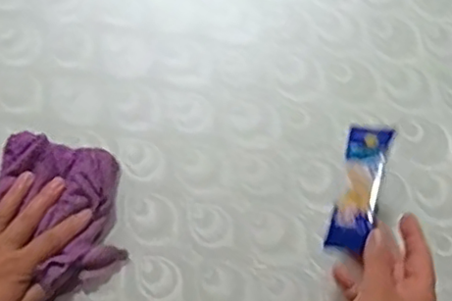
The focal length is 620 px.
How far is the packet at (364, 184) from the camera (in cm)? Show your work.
Edge pixels: (373, 128), (344, 251)
Real size ≈ 10.7 cm
Size in the image = sqrt((373 - 344)^2 + (251 - 128)^2) = 126 px
Depth = focal length * real size / size in the image = 620 * 10.7 / 126 = 52.7 cm
